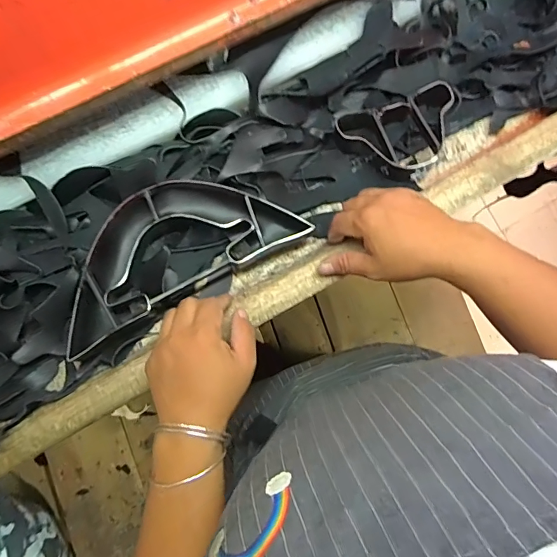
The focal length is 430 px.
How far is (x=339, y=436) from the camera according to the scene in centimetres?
25.6

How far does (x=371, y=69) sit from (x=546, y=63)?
21.0cm

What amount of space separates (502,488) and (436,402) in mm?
60

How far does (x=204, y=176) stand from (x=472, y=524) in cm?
40.2

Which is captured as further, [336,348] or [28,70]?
[336,348]

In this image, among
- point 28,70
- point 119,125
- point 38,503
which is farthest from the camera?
point 38,503

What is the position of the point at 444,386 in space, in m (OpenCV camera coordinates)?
(0.099, 0.064, 0.258)

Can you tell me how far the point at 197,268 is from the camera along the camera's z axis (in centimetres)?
45.7

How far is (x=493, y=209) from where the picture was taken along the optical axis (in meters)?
1.556

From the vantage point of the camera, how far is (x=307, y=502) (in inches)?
8.94

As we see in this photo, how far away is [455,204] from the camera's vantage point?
454 millimetres

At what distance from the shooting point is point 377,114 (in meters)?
0.471

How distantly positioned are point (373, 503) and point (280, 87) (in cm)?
43.5

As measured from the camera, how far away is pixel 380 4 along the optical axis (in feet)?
1.586

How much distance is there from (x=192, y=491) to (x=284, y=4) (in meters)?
0.460

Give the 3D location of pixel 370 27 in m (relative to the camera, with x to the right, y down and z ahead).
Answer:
(0.103, -0.281, 0.478)

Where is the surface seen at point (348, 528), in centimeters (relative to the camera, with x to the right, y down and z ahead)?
(3.3, 11.8, 20.5)

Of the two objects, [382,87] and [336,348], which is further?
[336,348]

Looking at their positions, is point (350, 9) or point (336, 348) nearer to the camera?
point (350, 9)

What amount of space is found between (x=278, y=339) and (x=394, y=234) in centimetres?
98.8

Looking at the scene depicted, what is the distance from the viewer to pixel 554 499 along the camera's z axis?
185 mm

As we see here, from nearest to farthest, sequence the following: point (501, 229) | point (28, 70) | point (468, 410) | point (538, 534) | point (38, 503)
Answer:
point (538, 534), point (468, 410), point (28, 70), point (38, 503), point (501, 229)

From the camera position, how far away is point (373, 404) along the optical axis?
273 mm
